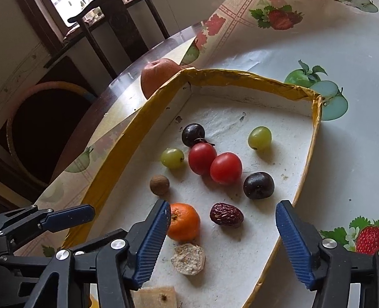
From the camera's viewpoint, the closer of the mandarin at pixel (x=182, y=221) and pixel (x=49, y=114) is the mandarin at pixel (x=182, y=221).
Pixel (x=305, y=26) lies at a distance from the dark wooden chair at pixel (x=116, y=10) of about 0.97 m.
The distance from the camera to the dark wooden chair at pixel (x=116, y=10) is 0.82 m.
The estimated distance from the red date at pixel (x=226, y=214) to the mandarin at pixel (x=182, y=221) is 0.04 m.
